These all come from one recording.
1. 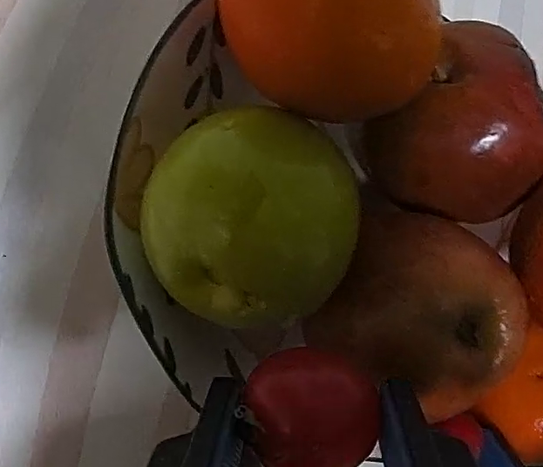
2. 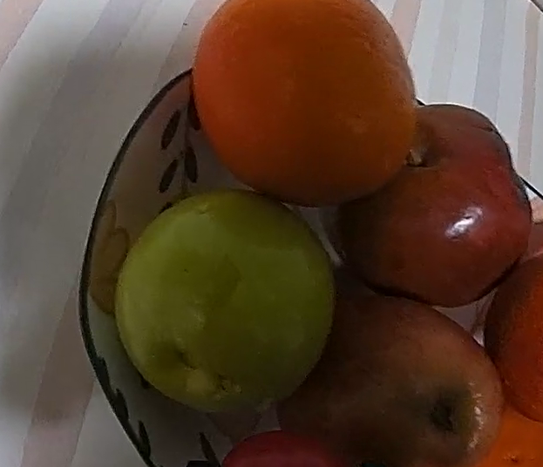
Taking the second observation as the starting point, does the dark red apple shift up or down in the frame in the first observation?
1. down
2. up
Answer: 2. up
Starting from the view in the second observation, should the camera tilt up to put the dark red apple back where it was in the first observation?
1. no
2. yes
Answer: 1. no
